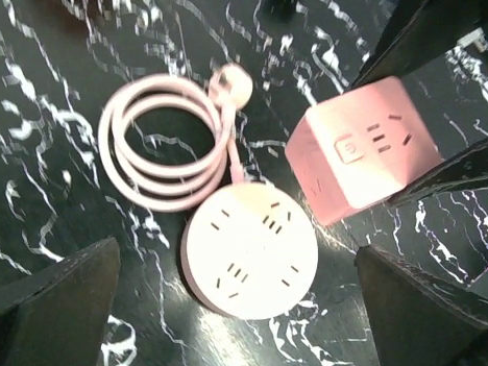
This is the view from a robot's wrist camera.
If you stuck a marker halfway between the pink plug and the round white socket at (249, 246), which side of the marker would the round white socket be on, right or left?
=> Left
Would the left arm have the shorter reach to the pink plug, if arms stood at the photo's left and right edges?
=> No
